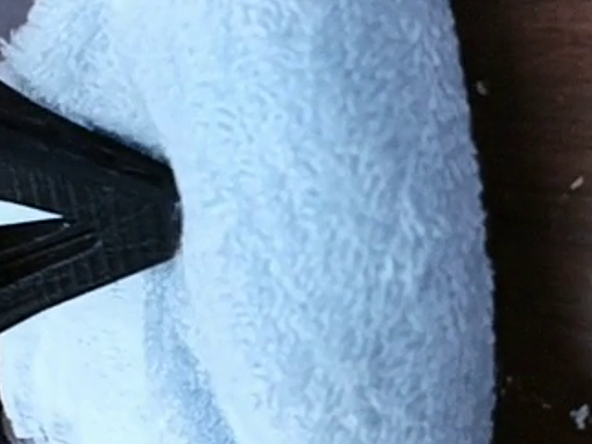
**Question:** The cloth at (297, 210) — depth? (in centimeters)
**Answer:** About 6.6 cm.

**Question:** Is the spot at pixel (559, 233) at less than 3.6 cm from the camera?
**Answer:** No.

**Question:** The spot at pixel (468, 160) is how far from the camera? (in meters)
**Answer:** About 0.066 m.

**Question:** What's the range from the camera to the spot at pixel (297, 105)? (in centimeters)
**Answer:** About 6.4 cm.

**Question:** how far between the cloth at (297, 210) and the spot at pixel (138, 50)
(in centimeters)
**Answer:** About 3.9 cm.

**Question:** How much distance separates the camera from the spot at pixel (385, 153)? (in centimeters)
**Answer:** About 6.3 cm.

